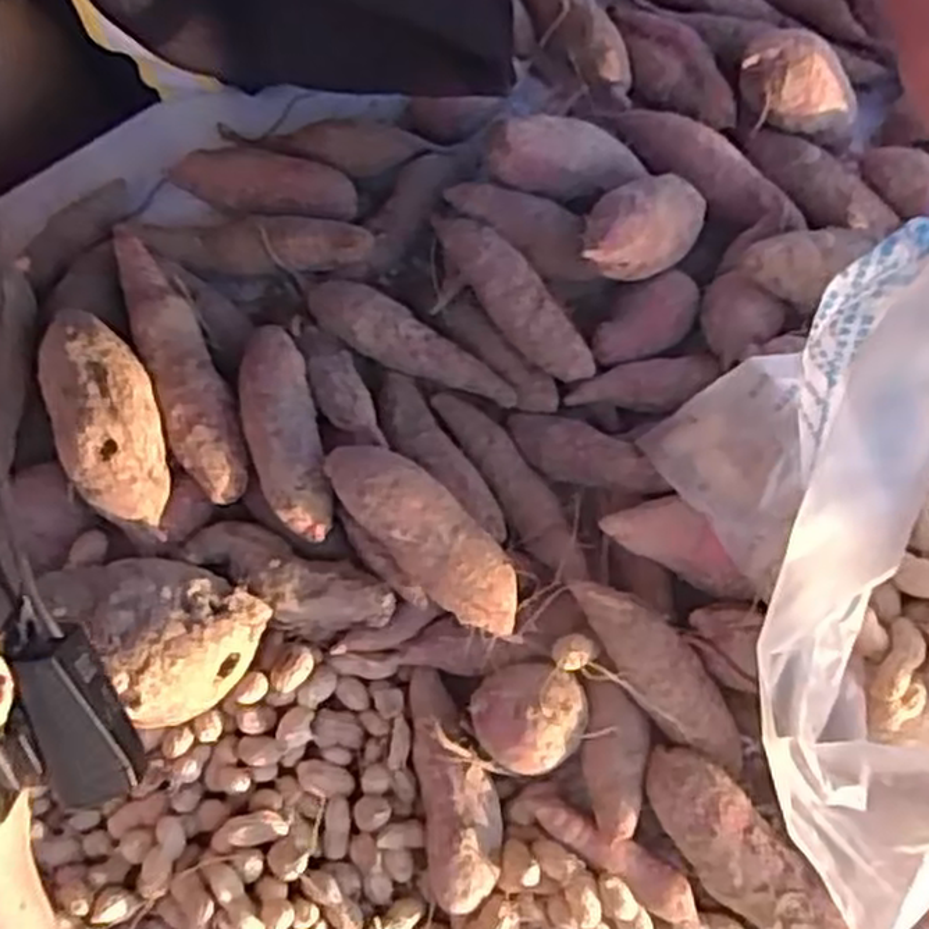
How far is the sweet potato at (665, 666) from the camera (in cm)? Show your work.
Endpoints: (572, 581), (738, 776)
Real size ≈ 13.4 cm
Size in the image = √((738 − 572)² + (776 − 581)²) = 256 px
Focal length ≈ 980 px
Depth = focal length × real size / size in the image = 980 × 13.4 / 256 = 51.3 cm
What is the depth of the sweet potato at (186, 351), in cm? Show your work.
Endpoints: (122, 225), (218, 504)
Real size ≈ 16.1 cm
Size in the image = √((218 − 122)² + (504 − 225)²) = 295 px
Depth = focal length × real size / size in the image = 980 × 16.1 / 295 = 53.5 cm
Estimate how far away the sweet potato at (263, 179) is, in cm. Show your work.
Endpoints: (170, 174), (355, 187)
Real size ≈ 11.1 cm
Size in the image = √((355 − 170)² + (187 − 174)²) = 185 px
Depth = focal length × real size / size in the image = 980 × 11.1 / 185 = 58.8 cm
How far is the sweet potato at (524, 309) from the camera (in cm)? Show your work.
Endpoints: (433, 219), (595, 372)
Real size ≈ 12.4 cm
Size in the image = √((595 − 433)² + (372 − 219)²) = 223 px
Depth = focal length × real size / size in the image = 980 × 12.4 / 223 = 54.5 cm
